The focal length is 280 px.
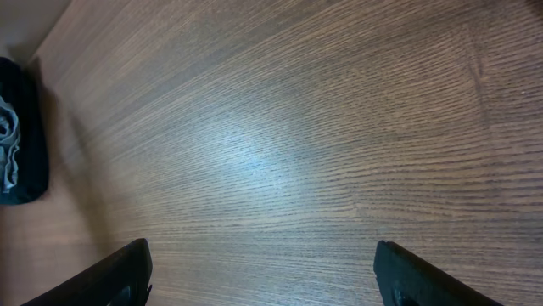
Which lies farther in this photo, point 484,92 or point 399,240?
point 399,240

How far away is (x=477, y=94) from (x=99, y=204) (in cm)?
44.0

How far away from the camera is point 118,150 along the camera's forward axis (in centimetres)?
35.6

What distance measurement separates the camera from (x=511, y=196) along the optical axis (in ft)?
0.447

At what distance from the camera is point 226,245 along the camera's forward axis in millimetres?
248

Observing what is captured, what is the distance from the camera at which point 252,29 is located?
22.9cm

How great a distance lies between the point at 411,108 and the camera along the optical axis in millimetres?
162

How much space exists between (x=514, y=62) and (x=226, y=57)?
7.78 inches

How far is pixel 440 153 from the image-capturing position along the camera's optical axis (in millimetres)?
153

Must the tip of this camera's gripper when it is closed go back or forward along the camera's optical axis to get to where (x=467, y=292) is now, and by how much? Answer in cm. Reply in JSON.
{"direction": "back", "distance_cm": 3.5}

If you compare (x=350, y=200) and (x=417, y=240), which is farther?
(x=350, y=200)

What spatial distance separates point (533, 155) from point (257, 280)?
0.198 metres

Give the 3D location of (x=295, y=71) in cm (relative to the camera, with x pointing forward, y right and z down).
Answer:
(20.5, 2.0, -6.0)

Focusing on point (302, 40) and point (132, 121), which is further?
point (132, 121)

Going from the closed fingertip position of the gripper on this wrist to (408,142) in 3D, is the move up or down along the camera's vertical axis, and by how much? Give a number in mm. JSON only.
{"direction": "up", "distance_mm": 41}

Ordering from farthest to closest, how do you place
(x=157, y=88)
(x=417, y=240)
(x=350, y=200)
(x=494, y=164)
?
(x=157, y=88) > (x=350, y=200) > (x=417, y=240) > (x=494, y=164)

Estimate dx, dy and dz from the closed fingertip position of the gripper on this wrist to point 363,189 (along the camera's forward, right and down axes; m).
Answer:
(0.083, 0.061, -0.011)

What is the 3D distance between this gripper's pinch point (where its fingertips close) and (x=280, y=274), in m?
0.135

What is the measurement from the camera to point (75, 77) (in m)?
0.432

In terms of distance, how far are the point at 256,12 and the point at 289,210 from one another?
16.2 centimetres

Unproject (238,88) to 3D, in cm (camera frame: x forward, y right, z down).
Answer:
(23.8, -2.6, -5.4)

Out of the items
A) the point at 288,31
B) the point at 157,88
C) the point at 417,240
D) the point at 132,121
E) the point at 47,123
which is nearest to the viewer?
the point at 417,240

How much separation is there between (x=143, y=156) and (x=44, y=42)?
395mm

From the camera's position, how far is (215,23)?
253 mm

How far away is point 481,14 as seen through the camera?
142 mm

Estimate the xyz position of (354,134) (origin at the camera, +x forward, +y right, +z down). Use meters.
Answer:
(0.181, 0.056, -0.011)

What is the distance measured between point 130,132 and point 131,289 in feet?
0.975
